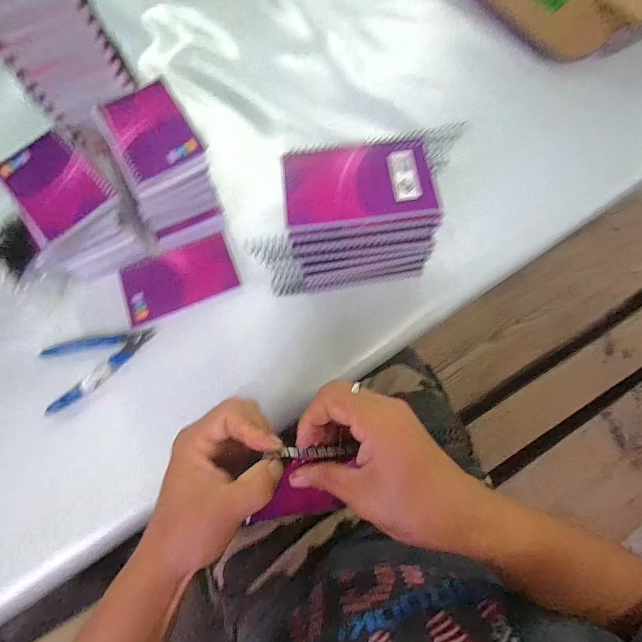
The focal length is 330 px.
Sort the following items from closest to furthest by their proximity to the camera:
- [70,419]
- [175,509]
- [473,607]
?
[175,509], [473,607], [70,419]

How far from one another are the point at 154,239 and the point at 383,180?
0.261 m

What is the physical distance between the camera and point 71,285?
1.247ft

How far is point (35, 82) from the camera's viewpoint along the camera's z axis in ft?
1.065

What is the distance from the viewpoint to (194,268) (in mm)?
388

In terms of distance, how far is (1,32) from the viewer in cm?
29.2

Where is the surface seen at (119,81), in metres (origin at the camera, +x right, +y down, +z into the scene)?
(-0.218, -0.259, 0.360)

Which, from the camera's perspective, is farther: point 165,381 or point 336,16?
point 336,16

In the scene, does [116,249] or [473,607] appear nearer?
[473,607]

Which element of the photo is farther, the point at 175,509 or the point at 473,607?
the point at 473,607

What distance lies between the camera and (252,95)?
0.498 m

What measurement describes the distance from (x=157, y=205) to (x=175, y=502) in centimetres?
29.0

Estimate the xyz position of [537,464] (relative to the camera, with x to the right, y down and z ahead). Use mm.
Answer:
(574, 379, 882)

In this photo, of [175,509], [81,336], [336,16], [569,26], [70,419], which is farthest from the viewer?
[336,16]

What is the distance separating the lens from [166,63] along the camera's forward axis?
1.534 ft

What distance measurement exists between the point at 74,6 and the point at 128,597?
0.488 meters

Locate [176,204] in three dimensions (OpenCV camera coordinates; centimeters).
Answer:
(-15.6, -12.6, 36.1)

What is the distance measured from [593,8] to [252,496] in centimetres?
64.8

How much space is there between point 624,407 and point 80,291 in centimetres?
123.9

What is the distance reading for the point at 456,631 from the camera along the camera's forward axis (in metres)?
0.213

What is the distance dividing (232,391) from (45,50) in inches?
14.59

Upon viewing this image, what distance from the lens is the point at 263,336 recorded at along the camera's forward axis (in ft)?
1.171

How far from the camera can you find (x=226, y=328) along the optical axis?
14.30 inches
